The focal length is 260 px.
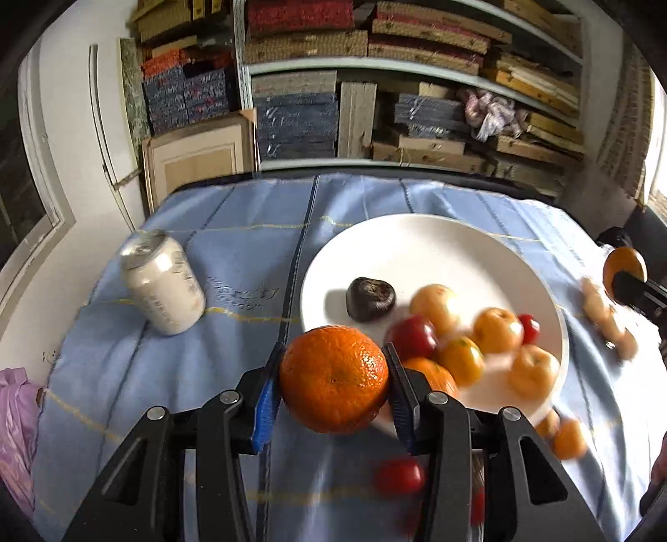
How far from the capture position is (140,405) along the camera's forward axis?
0.164 metres

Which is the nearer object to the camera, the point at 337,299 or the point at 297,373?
the point at 297,373

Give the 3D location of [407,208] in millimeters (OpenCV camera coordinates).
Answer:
(115, -120, 384)

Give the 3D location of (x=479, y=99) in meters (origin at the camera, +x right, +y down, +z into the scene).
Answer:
(0.721, -0.917, 0.879)

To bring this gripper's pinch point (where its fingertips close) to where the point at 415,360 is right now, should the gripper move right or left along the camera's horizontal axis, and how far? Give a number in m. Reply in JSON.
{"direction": "right", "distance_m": 0.051}

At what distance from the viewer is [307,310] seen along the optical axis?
19.6 cm

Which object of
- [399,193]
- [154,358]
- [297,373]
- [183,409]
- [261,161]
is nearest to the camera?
[297,373]

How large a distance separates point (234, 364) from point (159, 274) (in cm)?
9.9

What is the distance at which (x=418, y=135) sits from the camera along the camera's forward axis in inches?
40.94

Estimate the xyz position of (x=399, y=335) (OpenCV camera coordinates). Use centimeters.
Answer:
(4.5, 3.6, 17.3)

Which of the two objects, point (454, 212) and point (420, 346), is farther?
point (454, 212)

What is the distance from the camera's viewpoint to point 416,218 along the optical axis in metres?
0.292

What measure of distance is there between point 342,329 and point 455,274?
216mm

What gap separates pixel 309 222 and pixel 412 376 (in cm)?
29.4

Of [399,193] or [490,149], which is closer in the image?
[399,193]

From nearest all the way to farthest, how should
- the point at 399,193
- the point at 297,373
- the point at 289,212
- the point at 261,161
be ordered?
1. the point at 297,373
2. the point at 289,212
3. the point at 399,193
4. the point at 261,161

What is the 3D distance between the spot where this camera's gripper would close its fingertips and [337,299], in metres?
0.103

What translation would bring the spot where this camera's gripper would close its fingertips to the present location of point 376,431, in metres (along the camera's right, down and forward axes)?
(0.030, 0.072, 0.032)

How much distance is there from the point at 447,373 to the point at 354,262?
0.149 meters

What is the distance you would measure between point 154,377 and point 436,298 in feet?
0.860

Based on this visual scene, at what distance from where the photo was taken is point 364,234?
0.901 feet

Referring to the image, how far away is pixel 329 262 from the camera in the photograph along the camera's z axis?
0.801 feet

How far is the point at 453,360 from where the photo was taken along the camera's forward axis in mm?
162

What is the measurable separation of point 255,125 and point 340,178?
2.739 ft

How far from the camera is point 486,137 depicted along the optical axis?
91.3 centimetres

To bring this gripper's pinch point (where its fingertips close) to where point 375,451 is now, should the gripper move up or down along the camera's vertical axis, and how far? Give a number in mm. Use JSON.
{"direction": "down", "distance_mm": 84}

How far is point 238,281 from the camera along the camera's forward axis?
0.881 feet
